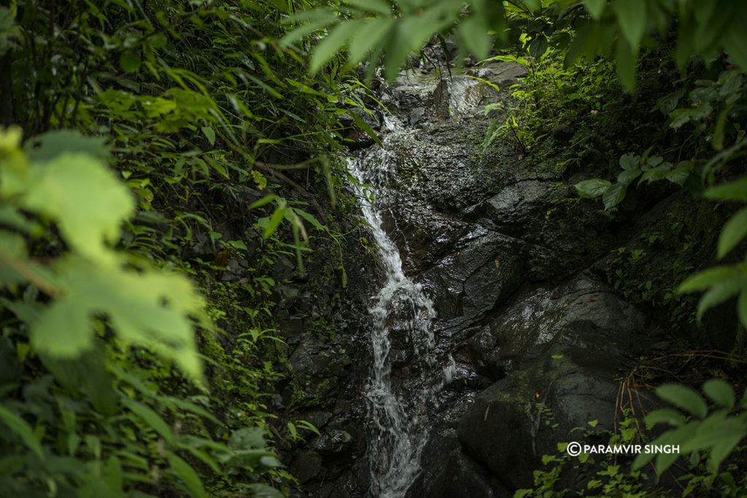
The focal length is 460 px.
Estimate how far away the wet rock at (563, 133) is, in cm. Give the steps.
Edge pixels: (553, 133), (574, 133)
Physical size ≈ 23.3 cm
Apparent size = 574 - 553 = 21 px
Distance from the camera = focal length × physical size / apparent size = 460 × 23.3 / 21 = 510.4 cm
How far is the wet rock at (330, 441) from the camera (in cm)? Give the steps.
Edge pixels: (313, 448), (352, 436)
Physical size ≈ 32.3 cm
Apparent size = √((352 - 313)² + (448 - 436)²) = 41 px
Distance from the camera = focal length × physical size / apparent size = 460 × 32.3 / 41 = 362.4 cm
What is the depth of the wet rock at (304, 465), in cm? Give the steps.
Edge pixels: (305, 450), (305, 483)
Physical size ≈ 25.1 cm
Apparent size = 483 - 450 = 33 px
Distance from the camera = focal length × physical size / apparent size = 460 × 25.1 / 33 = 349.9 cm
